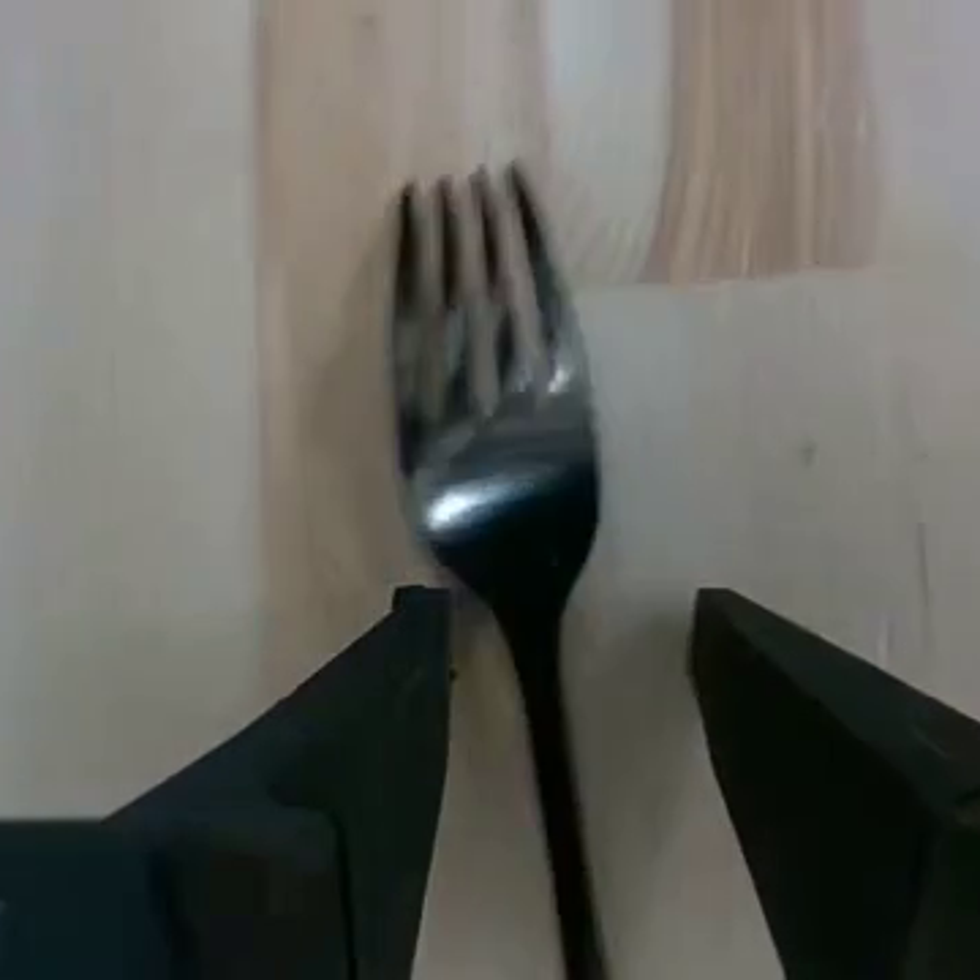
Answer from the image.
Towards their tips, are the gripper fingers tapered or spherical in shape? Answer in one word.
Tapered
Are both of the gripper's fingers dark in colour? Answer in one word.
Yes
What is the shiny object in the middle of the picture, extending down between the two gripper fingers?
A fork
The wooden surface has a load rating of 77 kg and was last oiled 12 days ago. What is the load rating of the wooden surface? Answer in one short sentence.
The wooden surface has a load rating of 77 kg.
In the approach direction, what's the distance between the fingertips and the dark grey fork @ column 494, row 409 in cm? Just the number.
0.7
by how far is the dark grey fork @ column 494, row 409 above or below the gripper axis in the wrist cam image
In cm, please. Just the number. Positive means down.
-2.6
